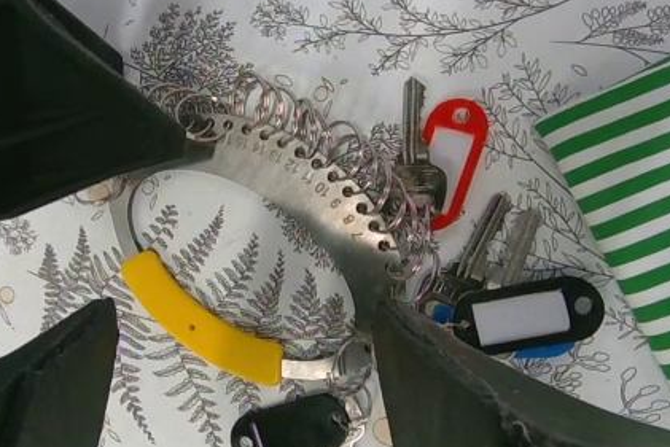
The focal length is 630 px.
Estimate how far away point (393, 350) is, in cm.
13.5
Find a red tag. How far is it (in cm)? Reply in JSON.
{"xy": [457, 124], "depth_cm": 22.4}
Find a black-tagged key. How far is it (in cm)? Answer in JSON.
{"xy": [301, 428], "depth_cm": 23.6}
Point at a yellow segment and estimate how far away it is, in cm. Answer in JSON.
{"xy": [237, 352], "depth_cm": 24.5}
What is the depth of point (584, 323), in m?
0.21
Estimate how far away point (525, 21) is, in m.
0.22
